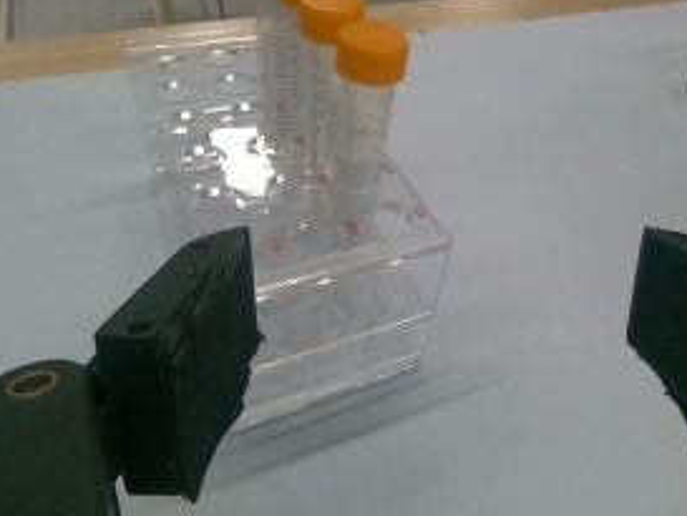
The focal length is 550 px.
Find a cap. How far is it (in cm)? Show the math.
Pixel: (373, 44)
Edge pixels: (338, 52), (406, 52)
Apparent size = 406 - 338 = 68 px
Actual size ≈ 1.9 cm
Distance = focal length · actual size / apparent size = 550 · 1.9 / 68 = 15.4 cm
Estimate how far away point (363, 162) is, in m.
0.182
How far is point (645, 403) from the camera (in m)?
0.222
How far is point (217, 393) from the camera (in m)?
0.080
